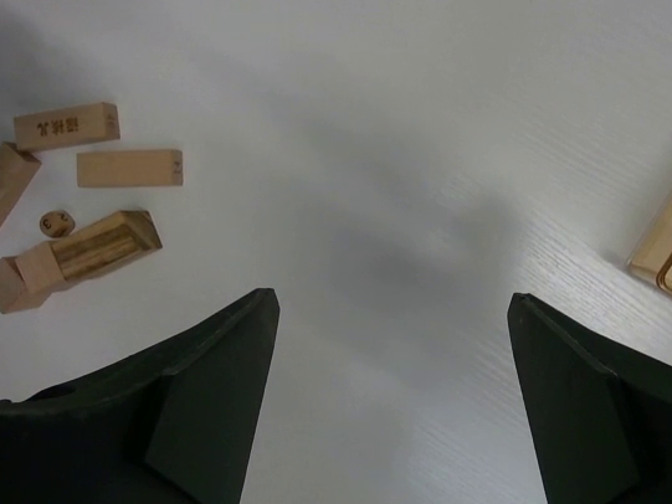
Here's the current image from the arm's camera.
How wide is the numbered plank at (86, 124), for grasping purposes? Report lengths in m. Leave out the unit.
0.027
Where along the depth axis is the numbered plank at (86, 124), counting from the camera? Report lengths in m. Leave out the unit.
0.345
